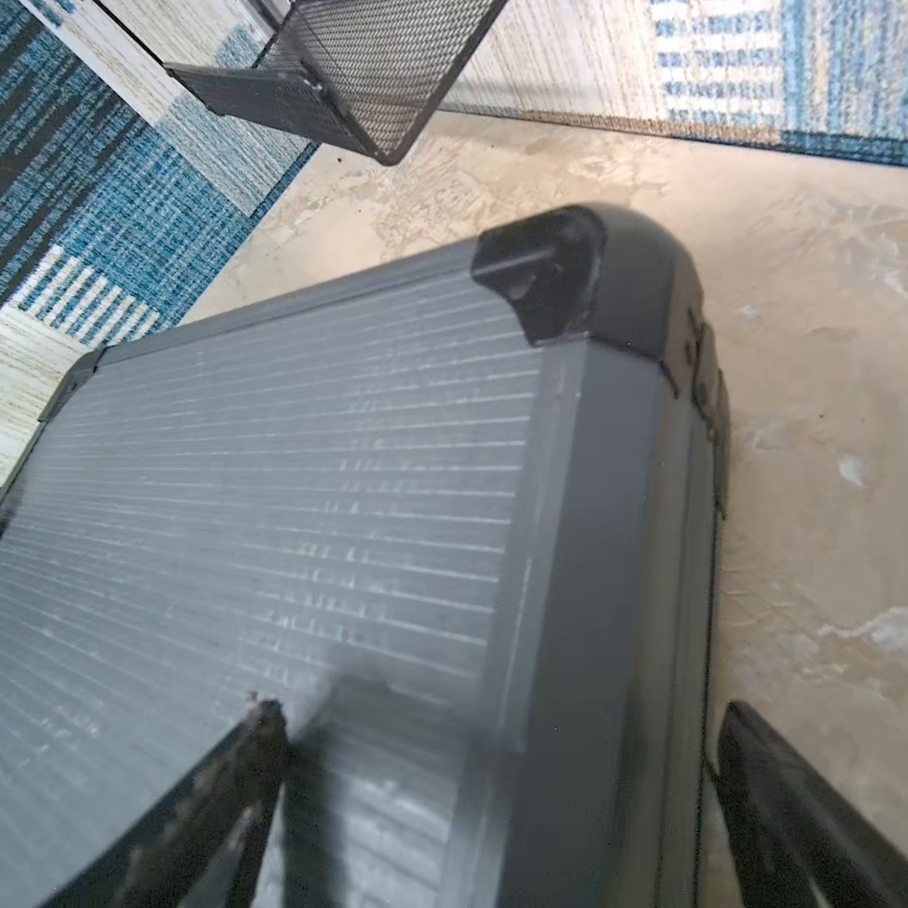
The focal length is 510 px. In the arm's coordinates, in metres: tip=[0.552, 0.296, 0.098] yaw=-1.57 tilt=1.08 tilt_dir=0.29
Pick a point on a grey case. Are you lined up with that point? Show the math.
Grey case: pixel (368, 499)
Where the gripper would land, going straight down: (506, 741)
Offset right in the picture ≈ -0.032 m
Offset up in the picture ≈ 0.048 m
Picture right, in the arm's axes = (cos(yaw), sin(yaw)) = (cos(-1.57), sin(-1.57)) = (0.001, -1.000)
Picture up, in the arm's axes = (-sin(yaw), cos(yaw)) = (1.000, 0.001)
Move = offset right · picture right + offset up · picture up = -0.032 · (0.001, -1.000) + 0.048 · (1.000, 0.001) = (0.048, 0.032) m
New position = tip + move = (0.552, 0.296) + (0.048, 0.032) = (0.600, 0.328) m
Length of the move = √(0.048² + 0.032²) = 0.058 m
Lined up (within 0.02 m)? 0.058 ≥ 0.02, so no
